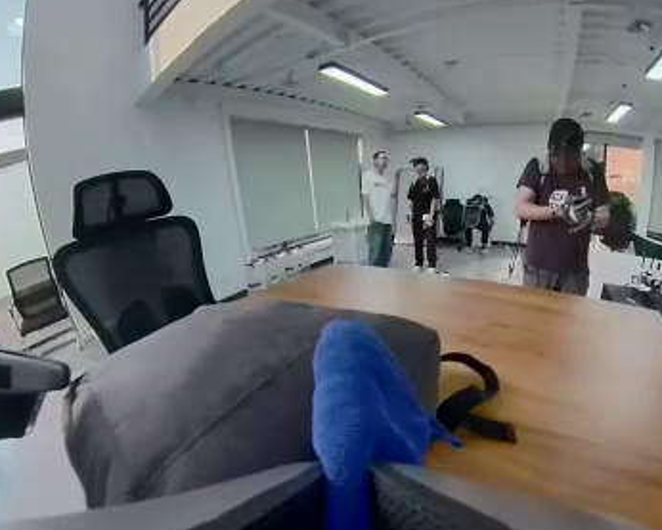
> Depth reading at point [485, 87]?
about 3.66 meters
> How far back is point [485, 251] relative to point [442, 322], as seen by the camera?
about 4.63 meters
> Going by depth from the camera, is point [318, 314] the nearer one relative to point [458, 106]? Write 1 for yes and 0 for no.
1
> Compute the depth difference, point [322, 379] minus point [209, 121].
about -3.61 meters
